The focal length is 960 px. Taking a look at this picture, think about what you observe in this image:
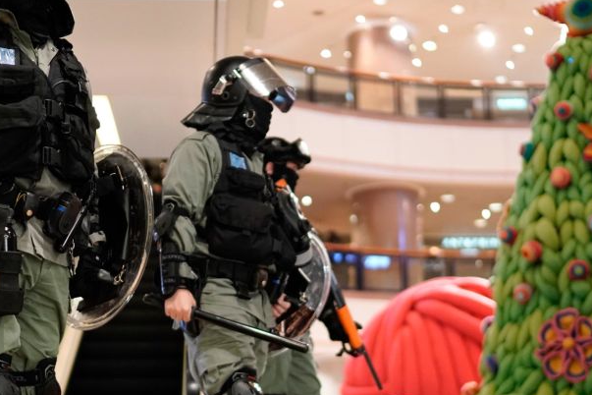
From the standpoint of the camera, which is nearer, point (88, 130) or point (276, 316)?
point (88, 130)

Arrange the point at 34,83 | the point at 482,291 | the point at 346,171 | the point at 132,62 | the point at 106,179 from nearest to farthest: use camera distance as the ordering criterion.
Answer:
the point at 34,83 < the point at 106,179 < the point at 132,62 < the point at 482,291 < the point at 346,171

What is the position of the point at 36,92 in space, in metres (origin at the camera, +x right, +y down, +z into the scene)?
(-0.81, -0.33, 2.99)

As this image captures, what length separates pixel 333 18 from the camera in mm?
20842

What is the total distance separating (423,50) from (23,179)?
20121mm

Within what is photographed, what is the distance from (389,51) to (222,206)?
17.9m

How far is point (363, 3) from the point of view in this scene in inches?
796

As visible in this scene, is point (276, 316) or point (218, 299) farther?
point (276, 316)

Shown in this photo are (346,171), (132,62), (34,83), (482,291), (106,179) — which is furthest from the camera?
(346,171)

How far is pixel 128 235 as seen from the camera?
350 centimetres

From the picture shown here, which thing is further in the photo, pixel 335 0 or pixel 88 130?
pixel 335 0

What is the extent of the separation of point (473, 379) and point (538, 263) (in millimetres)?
2288

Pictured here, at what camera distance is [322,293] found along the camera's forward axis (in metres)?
4.65

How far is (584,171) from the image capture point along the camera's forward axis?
6.66 meters

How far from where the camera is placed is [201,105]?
154 inches

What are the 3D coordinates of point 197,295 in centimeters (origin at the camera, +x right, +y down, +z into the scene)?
(-36, 36, 351)

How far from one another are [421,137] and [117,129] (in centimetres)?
1300

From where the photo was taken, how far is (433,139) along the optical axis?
1888 centimetres

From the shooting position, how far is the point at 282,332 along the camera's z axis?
14.4 ft

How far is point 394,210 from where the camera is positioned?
18936 millimetres

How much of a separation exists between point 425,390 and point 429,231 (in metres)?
14.5

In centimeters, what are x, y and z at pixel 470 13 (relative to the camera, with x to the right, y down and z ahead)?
(369, -388, 2069)

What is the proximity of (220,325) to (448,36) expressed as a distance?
19173mm
